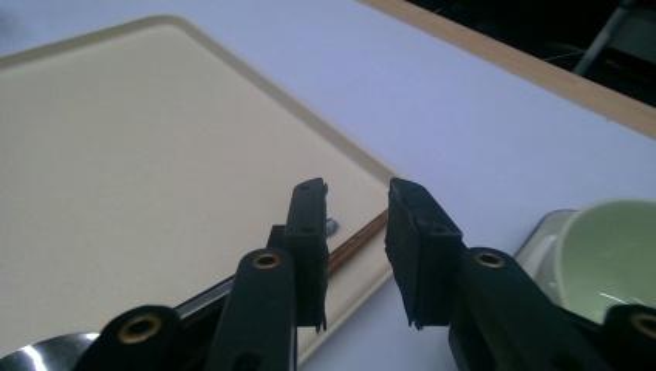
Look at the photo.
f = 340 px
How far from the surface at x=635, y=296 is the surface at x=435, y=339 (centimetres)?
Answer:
around 10.9 centimetres
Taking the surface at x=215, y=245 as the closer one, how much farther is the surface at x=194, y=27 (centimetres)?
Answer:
around 14.9 centimetres
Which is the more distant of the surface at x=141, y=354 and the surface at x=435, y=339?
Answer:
the surface at x=435, y=339
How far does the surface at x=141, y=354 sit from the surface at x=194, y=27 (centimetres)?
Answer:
around 38.1 centimetres
